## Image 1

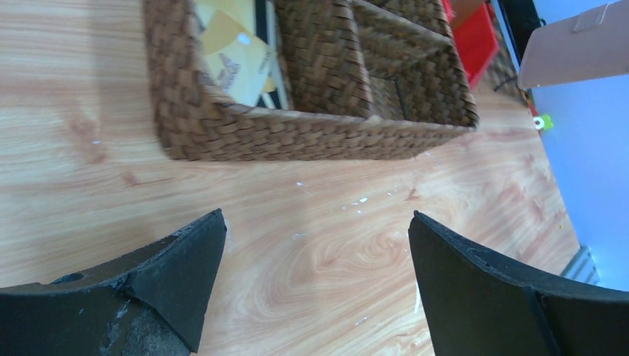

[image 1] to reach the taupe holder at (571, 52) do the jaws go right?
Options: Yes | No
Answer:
Yes
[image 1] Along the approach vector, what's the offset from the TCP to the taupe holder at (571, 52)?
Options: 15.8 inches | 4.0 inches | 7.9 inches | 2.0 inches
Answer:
7.9 inches
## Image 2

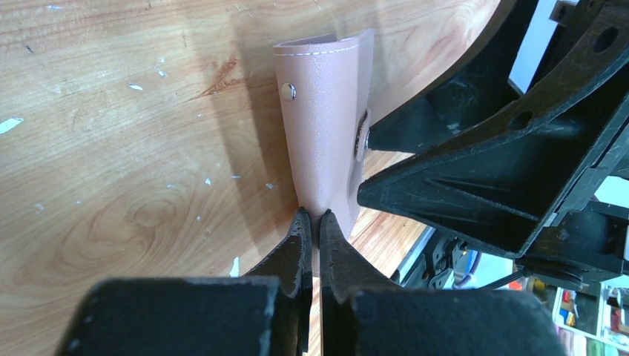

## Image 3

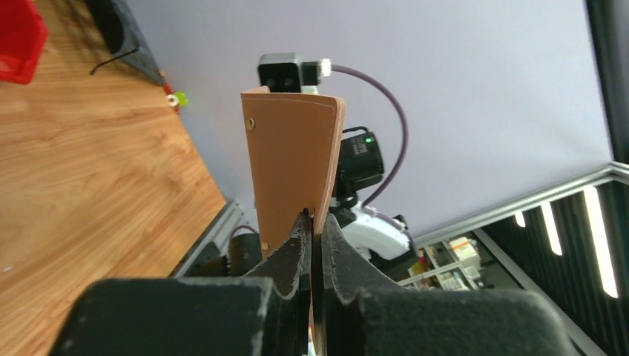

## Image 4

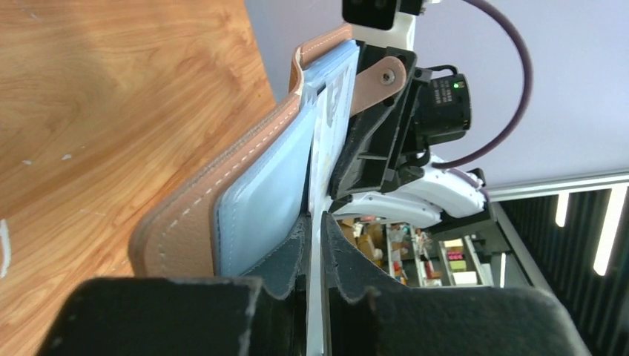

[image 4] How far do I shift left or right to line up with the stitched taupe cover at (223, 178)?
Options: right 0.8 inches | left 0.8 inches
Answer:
left 0.8 inches
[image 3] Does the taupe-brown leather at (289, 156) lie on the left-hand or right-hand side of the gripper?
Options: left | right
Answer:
left
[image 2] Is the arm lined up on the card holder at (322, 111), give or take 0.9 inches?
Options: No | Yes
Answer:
No
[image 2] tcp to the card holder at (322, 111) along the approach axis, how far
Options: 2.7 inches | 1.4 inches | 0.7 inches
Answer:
0.7 inches
